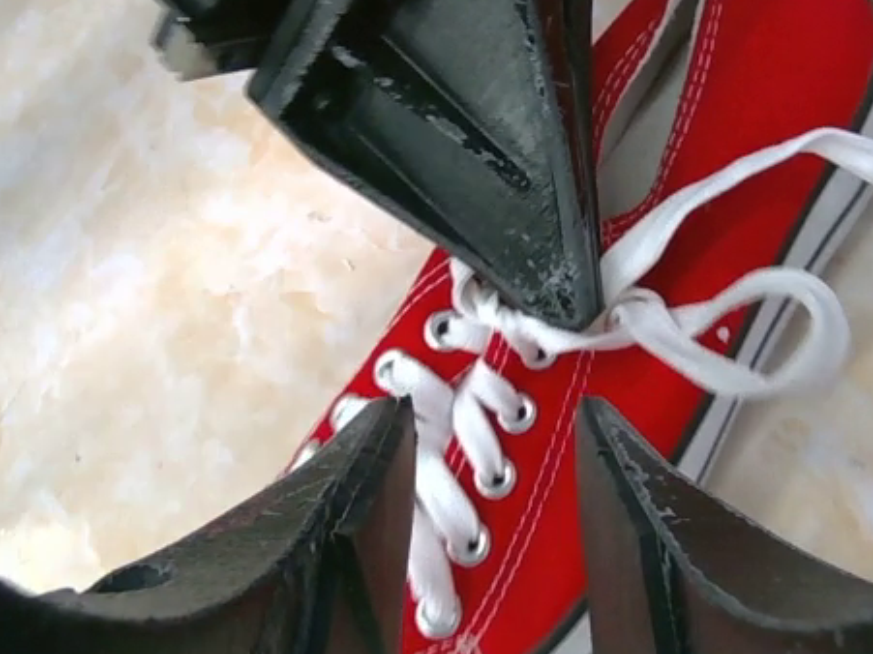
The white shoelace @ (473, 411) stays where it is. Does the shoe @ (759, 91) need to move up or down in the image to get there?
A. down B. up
A.
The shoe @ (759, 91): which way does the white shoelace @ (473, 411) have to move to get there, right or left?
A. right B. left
A.
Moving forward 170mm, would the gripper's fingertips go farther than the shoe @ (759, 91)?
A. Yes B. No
A.
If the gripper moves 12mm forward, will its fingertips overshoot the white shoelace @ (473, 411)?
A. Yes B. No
B.
